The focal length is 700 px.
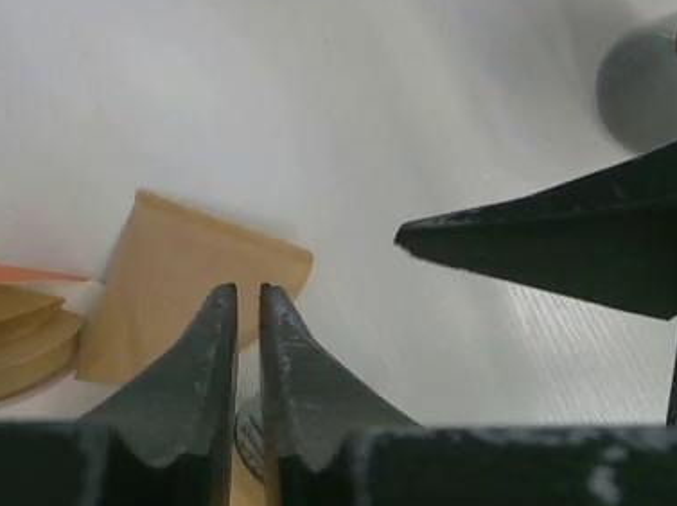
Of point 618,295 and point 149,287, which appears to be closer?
point 618,295

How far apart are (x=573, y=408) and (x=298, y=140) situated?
8.98 inches

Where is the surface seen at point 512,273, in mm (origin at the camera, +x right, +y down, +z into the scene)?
(49, 6, 207)

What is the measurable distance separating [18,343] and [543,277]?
0.277 meters

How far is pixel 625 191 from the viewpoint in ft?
0.544

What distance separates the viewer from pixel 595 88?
1.495ft

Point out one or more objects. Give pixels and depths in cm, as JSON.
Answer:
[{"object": "grey cup", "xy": [654, 85], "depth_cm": 45.8}]

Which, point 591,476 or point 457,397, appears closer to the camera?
point 591,476

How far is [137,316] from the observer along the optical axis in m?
0.399

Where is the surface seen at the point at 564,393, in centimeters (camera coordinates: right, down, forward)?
(13.2, 8.3, 43.7)

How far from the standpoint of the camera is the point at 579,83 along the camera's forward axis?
45.5 cm

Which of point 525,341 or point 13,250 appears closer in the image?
point 13,250

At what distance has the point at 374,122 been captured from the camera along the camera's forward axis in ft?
1.438

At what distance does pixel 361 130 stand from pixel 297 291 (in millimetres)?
108

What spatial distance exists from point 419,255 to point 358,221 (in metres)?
0.219

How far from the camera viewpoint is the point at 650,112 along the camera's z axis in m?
0.455

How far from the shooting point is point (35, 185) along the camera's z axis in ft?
1.349

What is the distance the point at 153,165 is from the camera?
1.380 ft
